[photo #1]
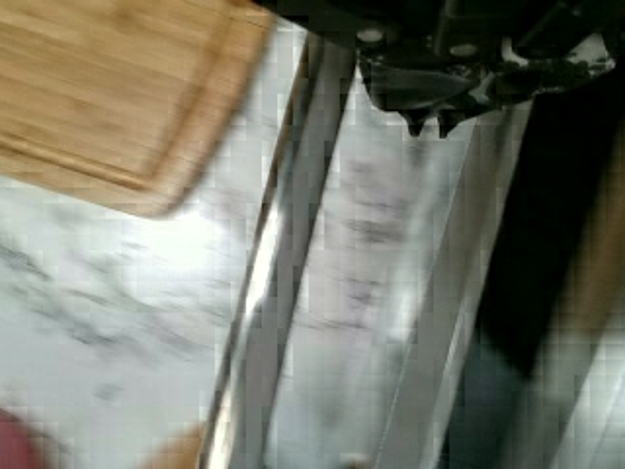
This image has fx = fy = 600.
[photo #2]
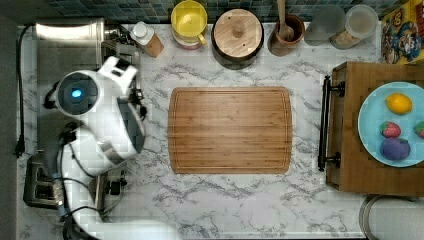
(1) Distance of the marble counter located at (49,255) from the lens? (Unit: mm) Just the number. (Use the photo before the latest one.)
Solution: 362
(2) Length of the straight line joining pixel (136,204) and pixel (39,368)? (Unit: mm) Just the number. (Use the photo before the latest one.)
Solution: 115
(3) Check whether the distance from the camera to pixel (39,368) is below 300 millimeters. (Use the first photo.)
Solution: no
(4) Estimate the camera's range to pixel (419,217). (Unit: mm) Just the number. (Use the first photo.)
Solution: 365
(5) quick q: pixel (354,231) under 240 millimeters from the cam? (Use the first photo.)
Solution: no
